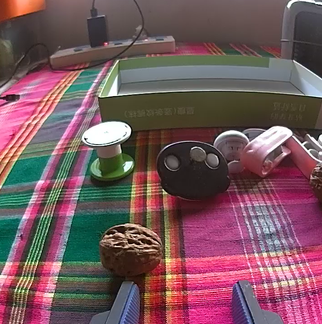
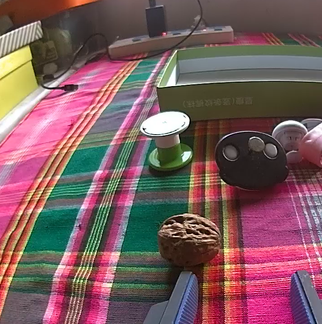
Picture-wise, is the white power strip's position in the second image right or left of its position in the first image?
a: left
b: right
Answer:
b
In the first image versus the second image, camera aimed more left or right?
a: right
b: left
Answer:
a
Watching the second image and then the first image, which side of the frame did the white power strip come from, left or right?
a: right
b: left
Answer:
a
